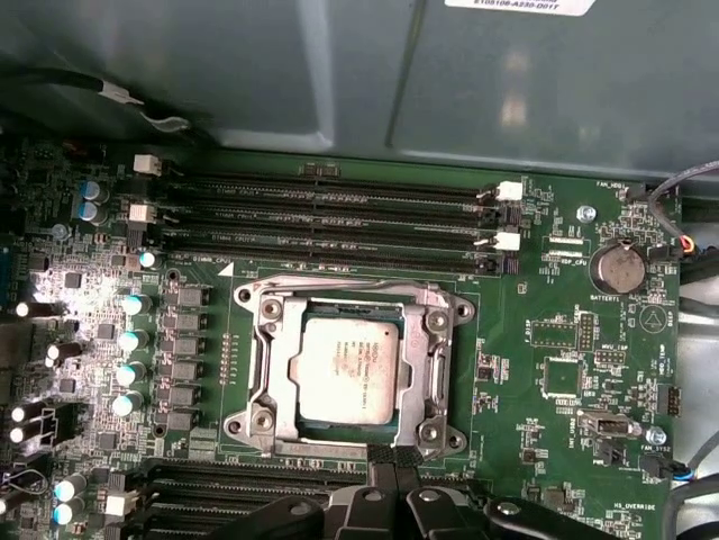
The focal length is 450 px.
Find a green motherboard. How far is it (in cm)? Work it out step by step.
Location: (255, 261)
Edge pixels: (32, 340), (676, 340)
Apparent size = 676 − 32 = 644 px
Real size ≈ 28.1 cm
Distance from the camera = focal length × real size ÷ apparent size = 450 × 28.1 ÷ 644 = 19.6 cm
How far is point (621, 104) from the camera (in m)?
0.133
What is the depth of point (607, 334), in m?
0.193
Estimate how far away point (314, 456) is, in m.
0.187
